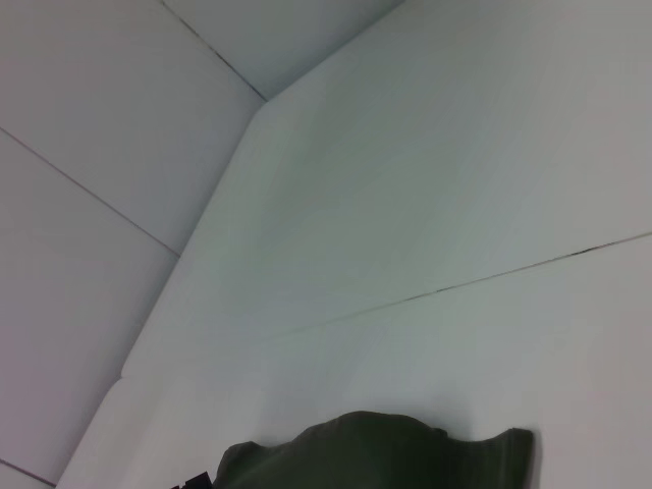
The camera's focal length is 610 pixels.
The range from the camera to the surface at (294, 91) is 1.128m.
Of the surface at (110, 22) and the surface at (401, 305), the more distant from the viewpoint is the surface at (110, 22).
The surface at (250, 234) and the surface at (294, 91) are 0.388m apart.
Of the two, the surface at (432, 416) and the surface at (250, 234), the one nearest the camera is the surface at (432, 416).
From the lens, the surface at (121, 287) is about 0.978m away.
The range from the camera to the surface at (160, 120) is 1.093m.
